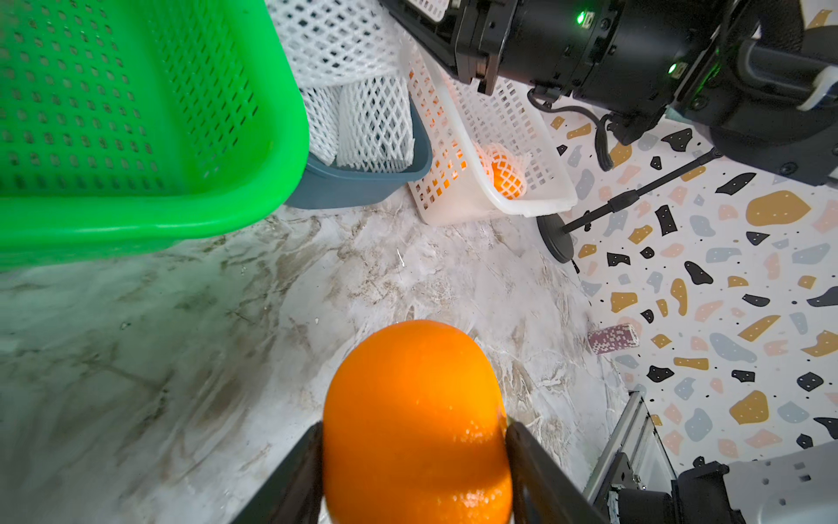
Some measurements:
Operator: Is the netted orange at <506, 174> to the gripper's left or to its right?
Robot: Right.
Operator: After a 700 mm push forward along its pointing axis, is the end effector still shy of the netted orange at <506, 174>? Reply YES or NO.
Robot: NO.
